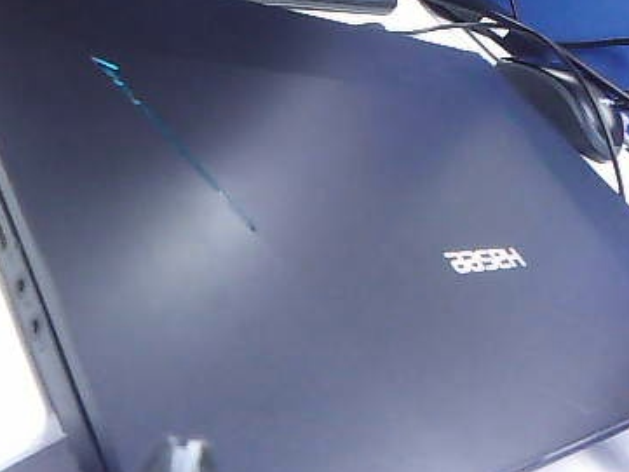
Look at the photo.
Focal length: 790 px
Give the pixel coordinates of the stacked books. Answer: can't see any stacked books
Tell me whether the jaws would still fall short of the lid seen at [351, 291] once pushed 7 cm along their axis. Yes or no? Answer: yes
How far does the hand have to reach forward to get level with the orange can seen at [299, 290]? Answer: not visible
